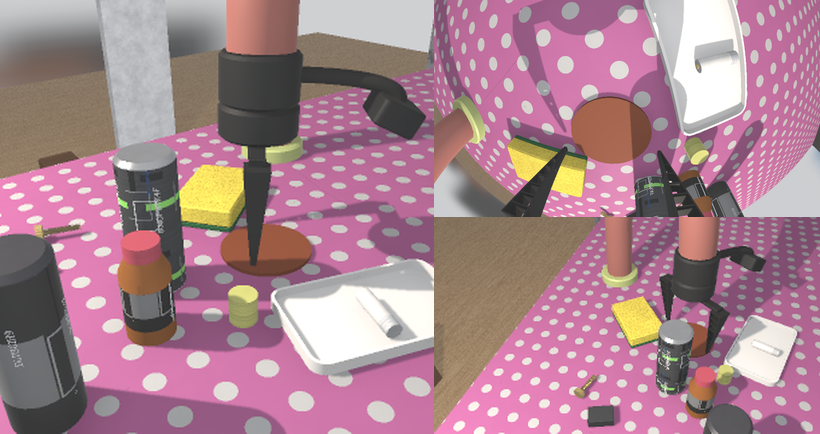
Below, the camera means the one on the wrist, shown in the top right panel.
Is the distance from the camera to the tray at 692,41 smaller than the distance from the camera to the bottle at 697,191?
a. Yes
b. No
a
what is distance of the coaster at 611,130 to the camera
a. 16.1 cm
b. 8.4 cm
a
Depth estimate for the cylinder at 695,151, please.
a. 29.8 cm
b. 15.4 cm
b
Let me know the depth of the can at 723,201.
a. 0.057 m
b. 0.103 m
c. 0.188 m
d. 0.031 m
c
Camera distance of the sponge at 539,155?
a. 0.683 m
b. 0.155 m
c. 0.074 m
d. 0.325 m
b
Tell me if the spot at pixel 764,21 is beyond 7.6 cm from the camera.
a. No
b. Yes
b
